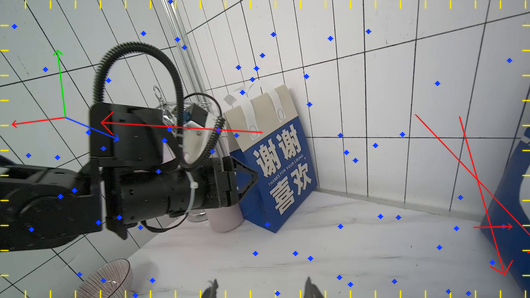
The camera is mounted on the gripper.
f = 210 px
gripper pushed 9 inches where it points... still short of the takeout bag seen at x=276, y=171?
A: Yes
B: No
A
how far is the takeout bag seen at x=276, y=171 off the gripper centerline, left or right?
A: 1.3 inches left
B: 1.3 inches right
B
